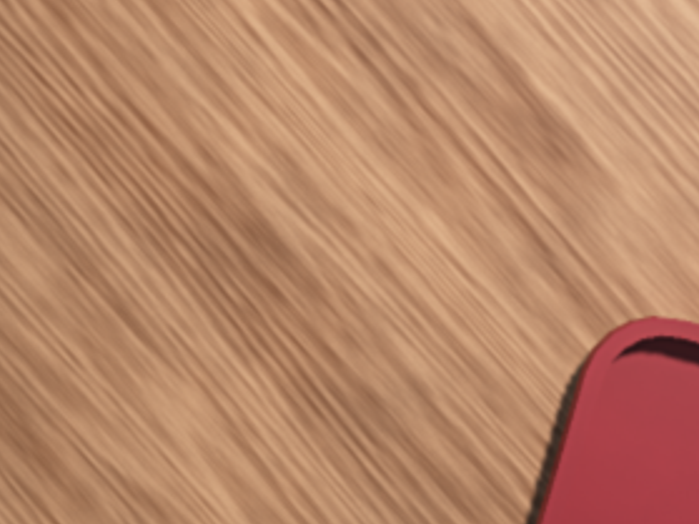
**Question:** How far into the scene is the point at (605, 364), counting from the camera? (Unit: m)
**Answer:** 0.333

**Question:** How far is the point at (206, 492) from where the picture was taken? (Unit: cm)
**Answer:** 36.0

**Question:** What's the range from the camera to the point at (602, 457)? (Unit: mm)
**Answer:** 344

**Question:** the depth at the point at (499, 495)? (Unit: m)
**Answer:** 0.351

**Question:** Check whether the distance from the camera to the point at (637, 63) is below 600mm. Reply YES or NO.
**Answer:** YES

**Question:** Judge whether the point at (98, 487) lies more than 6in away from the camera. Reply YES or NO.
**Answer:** YES

